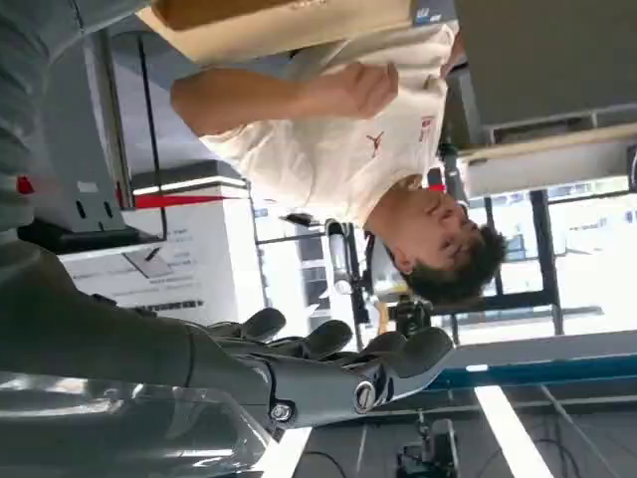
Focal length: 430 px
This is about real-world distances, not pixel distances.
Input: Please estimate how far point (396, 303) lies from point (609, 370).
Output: 274 cm
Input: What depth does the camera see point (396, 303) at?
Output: 205 cm
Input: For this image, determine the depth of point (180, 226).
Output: 542 cm
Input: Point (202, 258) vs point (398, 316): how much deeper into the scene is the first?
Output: 332 cm
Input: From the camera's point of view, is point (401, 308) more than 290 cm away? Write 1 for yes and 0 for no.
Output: 0
